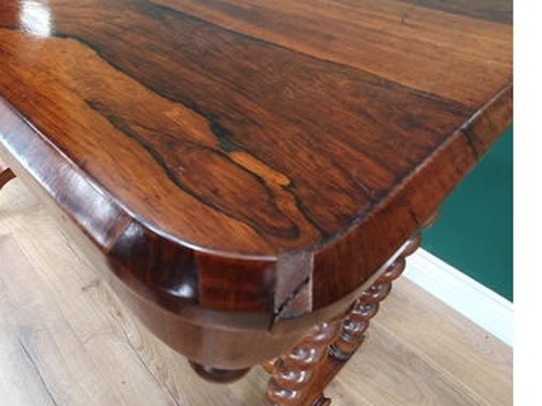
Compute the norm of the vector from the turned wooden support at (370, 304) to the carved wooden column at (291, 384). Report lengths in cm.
The segment joining the turned wooden support at (370, 304) and the carved wooden column at (291, 384) has a length of 23.1 centimeters.
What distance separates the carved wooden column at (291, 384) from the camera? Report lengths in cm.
The carved wooden column at (291, 384) sits 70.4 centimeters from the camera.
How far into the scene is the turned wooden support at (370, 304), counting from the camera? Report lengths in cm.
The camera is separated from the turned wooden support at (370, 304) by 86.1 centimeters.
